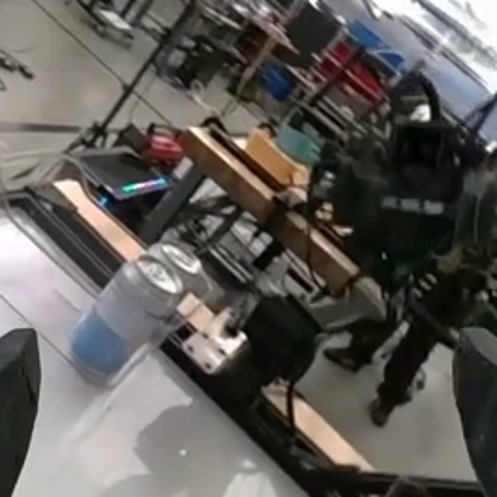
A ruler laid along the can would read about 0.139m.
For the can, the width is 0.073m.
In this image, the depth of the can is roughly 0.588m.
